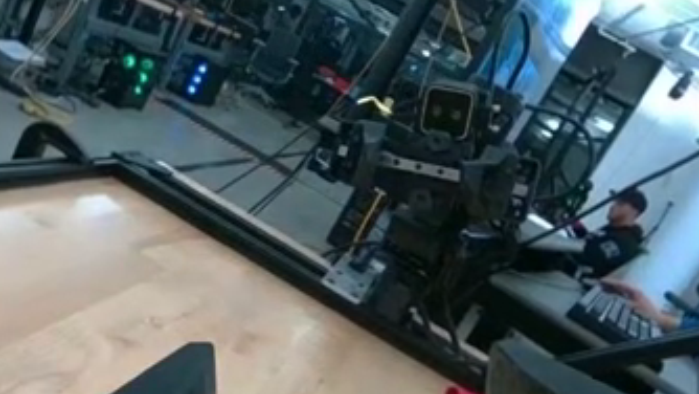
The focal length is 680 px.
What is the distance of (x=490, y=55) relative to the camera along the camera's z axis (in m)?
1.186

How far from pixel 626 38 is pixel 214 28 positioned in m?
2.622

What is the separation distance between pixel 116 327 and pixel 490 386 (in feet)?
1.390

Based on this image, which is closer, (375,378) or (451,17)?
(375,378)

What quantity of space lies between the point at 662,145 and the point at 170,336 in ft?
14.848

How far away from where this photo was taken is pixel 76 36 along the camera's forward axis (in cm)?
378.0

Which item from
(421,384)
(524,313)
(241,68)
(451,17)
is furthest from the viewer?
(241,68)

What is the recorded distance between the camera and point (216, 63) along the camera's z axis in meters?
4.637

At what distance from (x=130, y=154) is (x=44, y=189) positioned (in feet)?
0.604

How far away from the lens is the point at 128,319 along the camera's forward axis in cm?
49.8

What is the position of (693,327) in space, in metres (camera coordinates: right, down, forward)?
(0.365, 0.141, 0.738)

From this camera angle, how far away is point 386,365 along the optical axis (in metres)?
0.679

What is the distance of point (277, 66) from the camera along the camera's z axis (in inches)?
189.49

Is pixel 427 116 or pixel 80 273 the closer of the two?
pixel 80 273

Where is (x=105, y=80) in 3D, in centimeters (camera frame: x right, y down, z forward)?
(-146.9, -69.3, 403.7)

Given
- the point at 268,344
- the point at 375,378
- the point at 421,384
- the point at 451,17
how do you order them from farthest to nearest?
the point at 451,17, the point at 421,384, the point at 375,378, the point at 268,344

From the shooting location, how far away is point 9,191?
60.1 cm

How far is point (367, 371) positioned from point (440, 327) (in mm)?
180

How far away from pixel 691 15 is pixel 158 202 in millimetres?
4372

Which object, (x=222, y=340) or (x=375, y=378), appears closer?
(x=222, y=340)

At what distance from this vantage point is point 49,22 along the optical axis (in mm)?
3807

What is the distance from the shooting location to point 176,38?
14.034 feet

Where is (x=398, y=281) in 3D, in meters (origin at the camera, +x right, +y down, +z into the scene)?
(0.055, 0.098, 0.780)
